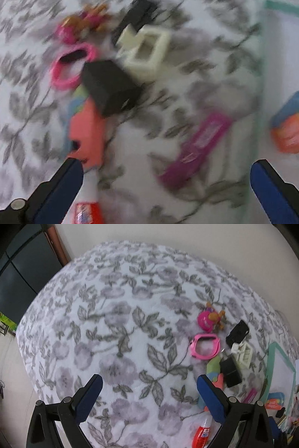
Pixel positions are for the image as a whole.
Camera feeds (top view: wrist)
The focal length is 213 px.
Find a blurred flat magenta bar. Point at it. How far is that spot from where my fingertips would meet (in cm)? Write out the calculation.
Where the fingertips would meet: pixel (166, 157), depth ≈ 12.9 cm
Blurred flat magenta bar: pixel (197, 145), depth ≈ 18.0 cm
Forward = object depth - fingertip depth = 18.0 - 12.9 = 5.1 cm
Right of the fingertips ≈ 2.7 cm
Down from the fingertips ≈ 0.4 cm
Distance = √(forward² + right² + down²) = √(5.1² + 2.7² + 0.4²) = 5.8 cm
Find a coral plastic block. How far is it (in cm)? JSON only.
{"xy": [86, 137], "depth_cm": 18.2}
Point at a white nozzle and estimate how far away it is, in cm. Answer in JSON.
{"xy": [90, 191], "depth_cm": 18.0}
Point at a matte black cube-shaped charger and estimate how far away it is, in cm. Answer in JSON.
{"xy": [111, 87], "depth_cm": 17.8}
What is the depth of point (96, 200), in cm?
17.6
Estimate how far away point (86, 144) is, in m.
0.179
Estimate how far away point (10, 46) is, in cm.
28.5
